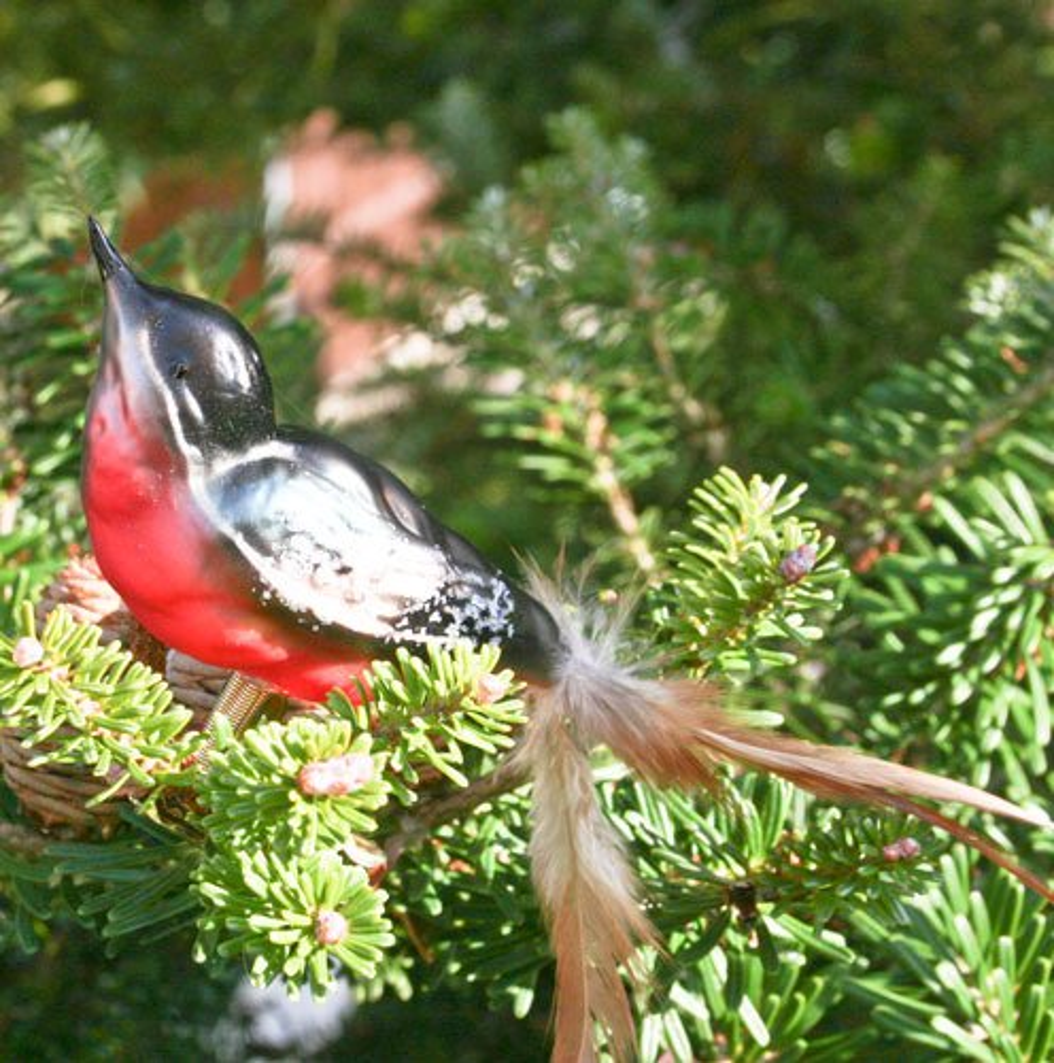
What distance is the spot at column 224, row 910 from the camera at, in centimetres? 30.2 centimetres
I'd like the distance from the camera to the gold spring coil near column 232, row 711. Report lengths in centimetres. 33.0 centimetres
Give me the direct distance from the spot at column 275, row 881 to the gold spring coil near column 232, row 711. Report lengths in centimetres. 3.8 centimetres
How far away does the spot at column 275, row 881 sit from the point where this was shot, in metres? 0.299 metres
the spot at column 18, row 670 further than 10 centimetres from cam yep
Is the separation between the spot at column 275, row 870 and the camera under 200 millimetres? nope
